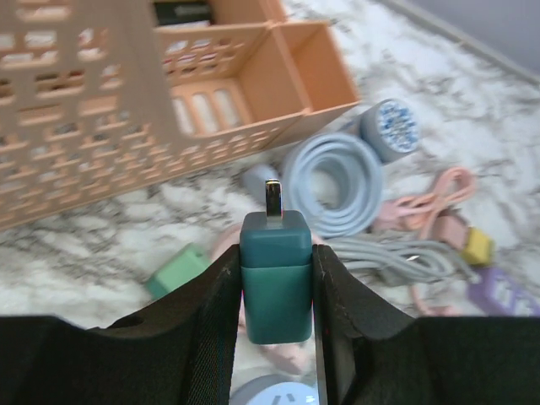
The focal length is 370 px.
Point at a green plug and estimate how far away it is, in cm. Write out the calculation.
Pixel: (189, 263)
Endpoints: (152, 295), (203, 251)
Apparent size = √((203 - 152)² + (295 - 251)²) = 67 px
Actual size ≈ 5.0 cm
Distance = focal length · actual size / apparent size = 370 · 5.0 / 67 = 27.6 cm
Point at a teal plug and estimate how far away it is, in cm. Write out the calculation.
Pixel: (276, 238)
Endpoints: (275, 180), (275, 343)
Apparent size = 343 - 180 = 163 px
Actual size ≈ 6.3 cm
Distance = focal length · actual size / apparent size = 370 · 6.3 / 163 = 14.3 cm
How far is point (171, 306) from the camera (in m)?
0.08
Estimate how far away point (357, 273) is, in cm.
40.3
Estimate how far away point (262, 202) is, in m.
0.35
